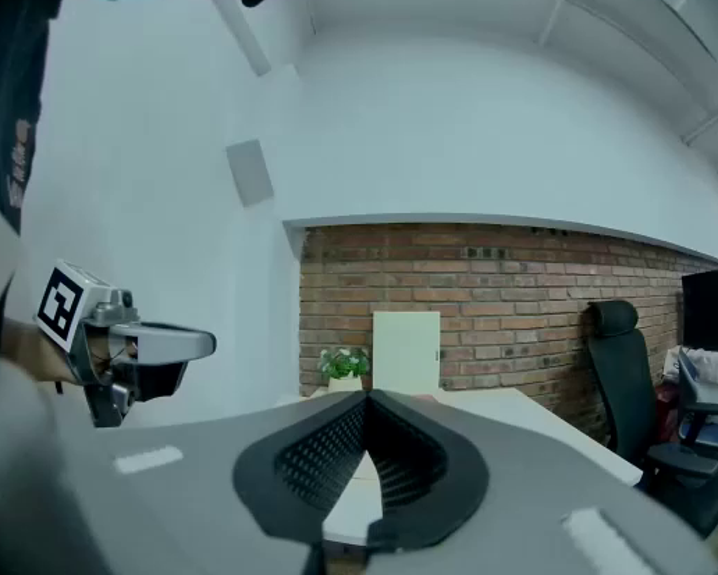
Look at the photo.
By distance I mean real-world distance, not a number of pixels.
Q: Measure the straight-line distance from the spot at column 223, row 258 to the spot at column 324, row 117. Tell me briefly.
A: Around 0.744 m, point to point.
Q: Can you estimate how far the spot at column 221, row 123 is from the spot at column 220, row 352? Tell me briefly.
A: roughly 0.822 m
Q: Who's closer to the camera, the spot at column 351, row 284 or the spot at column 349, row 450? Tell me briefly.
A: The spot at column 349, row 450, it seems.
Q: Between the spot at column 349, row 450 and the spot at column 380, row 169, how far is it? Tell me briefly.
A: Best guess: 0.834 m.
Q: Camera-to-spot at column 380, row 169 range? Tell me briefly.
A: The spot at column 380, row 169 sits about 0.728 m away.
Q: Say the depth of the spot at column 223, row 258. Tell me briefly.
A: Depth: 0.659 m.
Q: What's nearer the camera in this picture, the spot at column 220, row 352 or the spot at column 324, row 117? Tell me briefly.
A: The nearer one is the spot at column 220, row 352.
